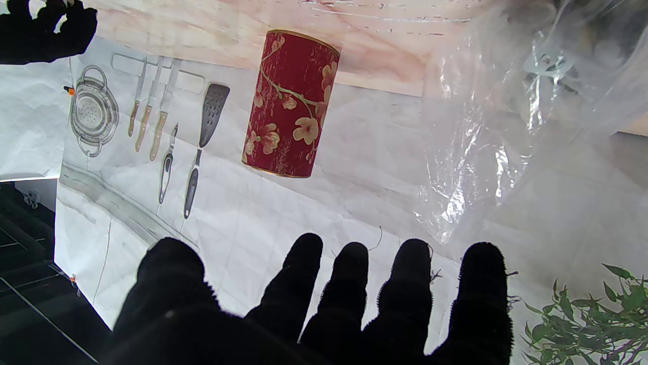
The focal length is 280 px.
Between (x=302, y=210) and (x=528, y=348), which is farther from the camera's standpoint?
(x=302, y=210)

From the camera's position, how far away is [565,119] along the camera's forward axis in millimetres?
133

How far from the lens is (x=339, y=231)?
55.2 centimetres

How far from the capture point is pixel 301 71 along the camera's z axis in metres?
0.324

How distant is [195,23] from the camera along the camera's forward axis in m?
0.400

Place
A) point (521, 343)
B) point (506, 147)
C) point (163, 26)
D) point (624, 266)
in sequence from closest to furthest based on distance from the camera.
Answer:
point (506, 147), point (624, 266), point (521, 343), point (163, 26)

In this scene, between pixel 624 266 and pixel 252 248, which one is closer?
pixel 624 266

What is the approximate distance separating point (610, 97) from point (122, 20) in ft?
2.241

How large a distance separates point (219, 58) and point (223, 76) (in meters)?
0.069

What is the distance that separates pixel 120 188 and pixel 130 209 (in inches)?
3.47

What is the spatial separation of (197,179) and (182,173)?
2.50 inches

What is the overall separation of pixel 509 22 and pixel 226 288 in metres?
0.702

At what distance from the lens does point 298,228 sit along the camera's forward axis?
0.580m

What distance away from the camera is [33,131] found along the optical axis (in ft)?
6.745

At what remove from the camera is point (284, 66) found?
0.321 m

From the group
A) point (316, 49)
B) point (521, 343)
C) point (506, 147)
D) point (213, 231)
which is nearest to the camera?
point (506, 147)

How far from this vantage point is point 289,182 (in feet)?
1.938

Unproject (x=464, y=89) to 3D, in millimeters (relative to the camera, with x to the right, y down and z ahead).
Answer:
(93, -66, 182)

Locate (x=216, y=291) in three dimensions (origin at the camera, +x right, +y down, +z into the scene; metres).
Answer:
(-0.263, 0.251, 0.684)

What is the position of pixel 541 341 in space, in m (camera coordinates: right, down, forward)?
(0.322, 0.224, 0.401)

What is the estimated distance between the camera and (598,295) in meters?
0.373

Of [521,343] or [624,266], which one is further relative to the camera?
[521,343]

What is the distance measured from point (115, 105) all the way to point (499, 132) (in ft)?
3.646
